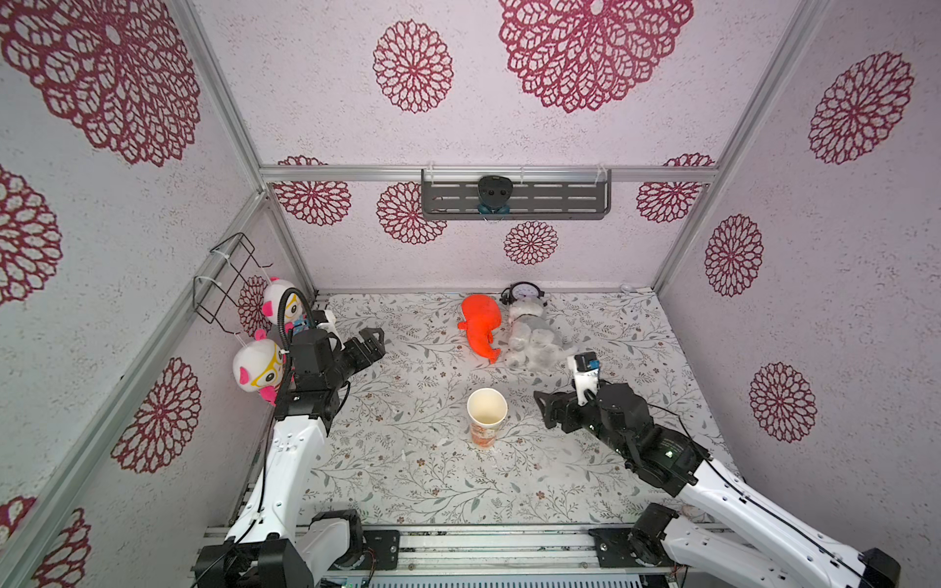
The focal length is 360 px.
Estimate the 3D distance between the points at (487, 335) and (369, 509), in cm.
53.9
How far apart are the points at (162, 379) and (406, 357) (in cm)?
55.3
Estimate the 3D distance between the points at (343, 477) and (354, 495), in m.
0.051
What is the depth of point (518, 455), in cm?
88.6
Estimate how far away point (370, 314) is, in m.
1.181
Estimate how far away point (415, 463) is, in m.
0.874
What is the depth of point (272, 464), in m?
0.477
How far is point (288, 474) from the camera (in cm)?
46.9
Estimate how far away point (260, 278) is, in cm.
98.4
